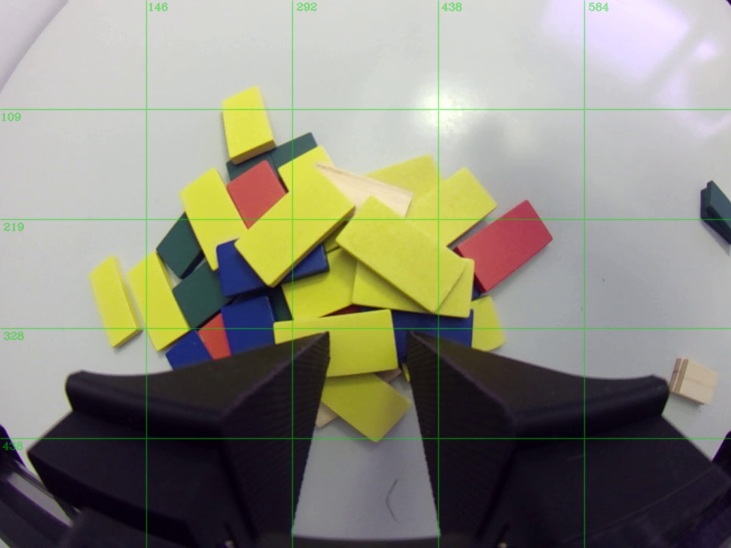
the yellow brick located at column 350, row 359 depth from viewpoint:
5 inches
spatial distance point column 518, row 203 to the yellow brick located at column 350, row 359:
4 inches
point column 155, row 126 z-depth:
6 inches
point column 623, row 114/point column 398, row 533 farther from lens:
point column 623, row 114
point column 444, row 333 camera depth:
5 inches
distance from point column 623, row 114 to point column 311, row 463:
10 inches
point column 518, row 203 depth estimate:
6 inches
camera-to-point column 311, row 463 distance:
5 inches
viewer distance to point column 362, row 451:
5 inches
